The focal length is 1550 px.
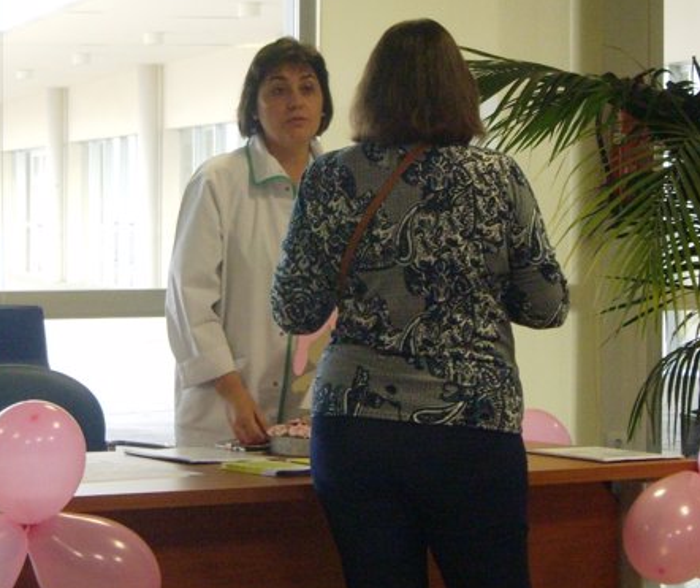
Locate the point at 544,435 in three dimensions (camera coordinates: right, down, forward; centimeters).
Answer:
(42, 31, 337)

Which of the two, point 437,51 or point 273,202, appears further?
point 273,202

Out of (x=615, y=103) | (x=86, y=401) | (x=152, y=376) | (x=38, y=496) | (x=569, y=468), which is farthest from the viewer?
(x=152, y=376)

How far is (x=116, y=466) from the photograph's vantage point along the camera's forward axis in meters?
2.73

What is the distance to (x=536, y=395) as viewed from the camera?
6008mm

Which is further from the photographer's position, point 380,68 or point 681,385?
point 681,385

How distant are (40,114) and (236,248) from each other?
248 centimetres

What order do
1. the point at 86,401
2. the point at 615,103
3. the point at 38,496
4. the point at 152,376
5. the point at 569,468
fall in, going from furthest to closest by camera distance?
the point at 152,376 > the point at 615,103 > the point at 86,401 > the point at 569,468 > the point at 38,496

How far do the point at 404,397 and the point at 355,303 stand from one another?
167mm

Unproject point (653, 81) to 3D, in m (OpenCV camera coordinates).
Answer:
(1.02, -0.71, 5.25)

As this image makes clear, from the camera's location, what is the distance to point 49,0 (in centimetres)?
534

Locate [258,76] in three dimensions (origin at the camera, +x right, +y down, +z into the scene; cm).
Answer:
(-18, -43, 307)

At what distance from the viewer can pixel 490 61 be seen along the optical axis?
5339 mm

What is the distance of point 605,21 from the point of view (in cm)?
601

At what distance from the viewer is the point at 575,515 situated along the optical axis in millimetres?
3023

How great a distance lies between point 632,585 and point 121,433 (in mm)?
5308

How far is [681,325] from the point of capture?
4.94 metres

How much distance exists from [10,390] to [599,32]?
127 inches

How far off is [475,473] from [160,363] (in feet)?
11.5

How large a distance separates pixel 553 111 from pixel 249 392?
2027mm

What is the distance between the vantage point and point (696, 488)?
2756mm

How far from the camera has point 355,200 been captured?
7.64 ft
